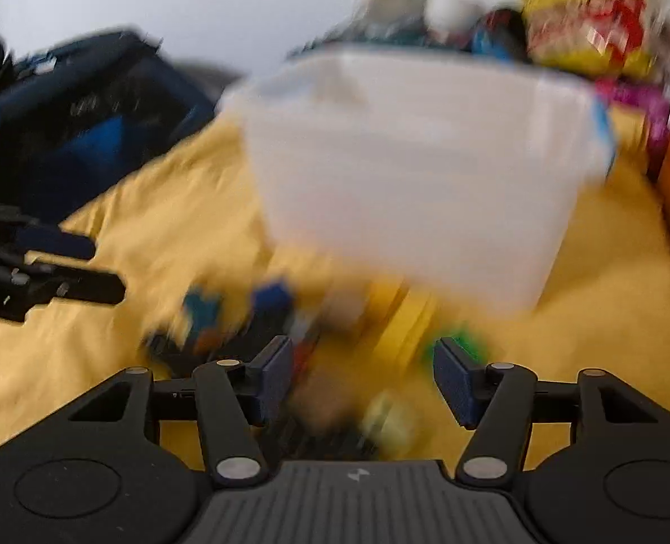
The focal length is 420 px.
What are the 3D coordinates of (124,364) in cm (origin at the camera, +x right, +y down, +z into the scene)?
(-14.6, 6.5, 26.0)

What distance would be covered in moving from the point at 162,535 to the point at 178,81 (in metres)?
0.894

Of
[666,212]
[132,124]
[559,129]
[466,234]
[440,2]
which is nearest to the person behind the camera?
[466,234]

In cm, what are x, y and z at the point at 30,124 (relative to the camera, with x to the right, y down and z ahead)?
(-44.0, -20.0, 45.6)

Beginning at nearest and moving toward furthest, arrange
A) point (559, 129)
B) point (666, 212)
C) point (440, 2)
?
point (559, 129), point (666, 212), point (440, 2)

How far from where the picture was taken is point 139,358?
0.879 feet

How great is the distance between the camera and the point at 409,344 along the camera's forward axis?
0.255m

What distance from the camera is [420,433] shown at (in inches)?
8.79

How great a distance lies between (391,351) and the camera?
0.250 m

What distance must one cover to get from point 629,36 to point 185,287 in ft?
1.974

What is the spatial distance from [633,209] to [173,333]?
432 mm

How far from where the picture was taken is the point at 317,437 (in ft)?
0.697

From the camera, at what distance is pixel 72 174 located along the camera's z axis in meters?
0.607

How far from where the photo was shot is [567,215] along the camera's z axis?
0.215m

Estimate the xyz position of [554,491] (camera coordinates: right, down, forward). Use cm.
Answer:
(3.1, 3.2, 4.8)

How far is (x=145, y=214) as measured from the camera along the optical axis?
410mm

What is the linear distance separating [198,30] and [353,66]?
76.9cm

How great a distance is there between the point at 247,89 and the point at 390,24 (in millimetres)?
475

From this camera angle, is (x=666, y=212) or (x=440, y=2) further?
(x=440, y=2)

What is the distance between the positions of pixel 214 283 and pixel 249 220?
0.078 metres

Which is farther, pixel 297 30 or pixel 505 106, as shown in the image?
pixel 297 30

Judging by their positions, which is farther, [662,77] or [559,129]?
[662,77]

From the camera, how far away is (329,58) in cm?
36.5
